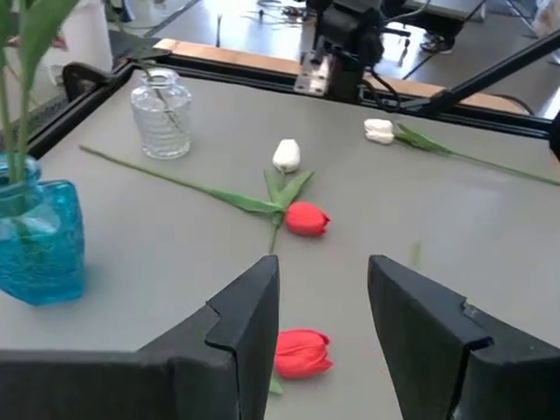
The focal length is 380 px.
Question: the surface at 351,188 further from lens than the surface at 111,239
Answer: Yep.

Question: Of the surface at 67,110 and the surface at 98,232, which is a longer way from the camera?
Answer: The surface at 67,110.

Question: Could you tell me how far apart the surface at 50,284 and the surface at 267,25 really are? Roughly is fine.
Answer: 3510 mm.

Question: depth of the surface at 554,298
Roughly is fine.
Answer: 379 mm.

Question: What's the camera depth reading for the surface at 50,284? Roughly is fine.
Answer: 307 mm.

Question: Report the depth value at the surface at 267,25. Roughly is fine.
Answer: 3373 mm.

Question: Report the point-to-point distance between the surface at 98,232 and the surface at 554,298. Roughly is fine.
Answer: 475 mm.

